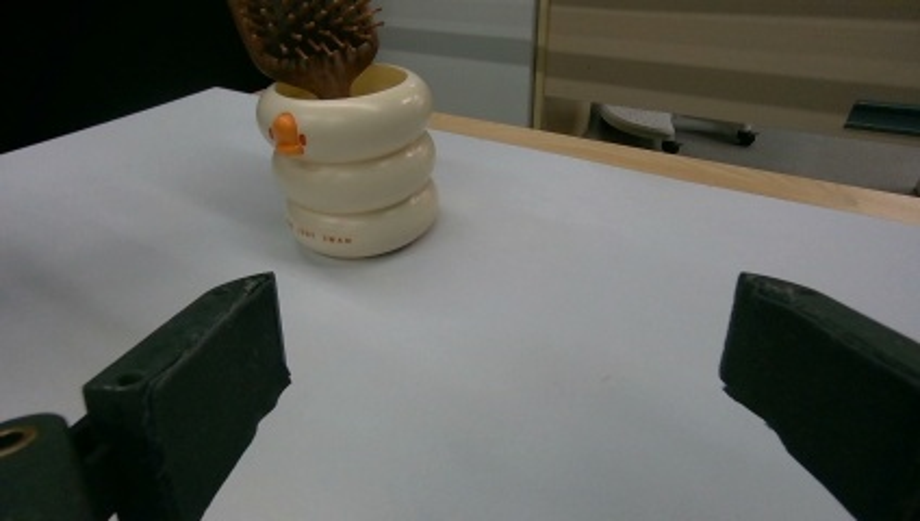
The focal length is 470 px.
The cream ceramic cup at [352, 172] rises 99mm from the table.
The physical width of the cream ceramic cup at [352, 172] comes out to 95mm.
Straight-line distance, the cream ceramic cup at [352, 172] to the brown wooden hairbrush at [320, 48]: 75mm.
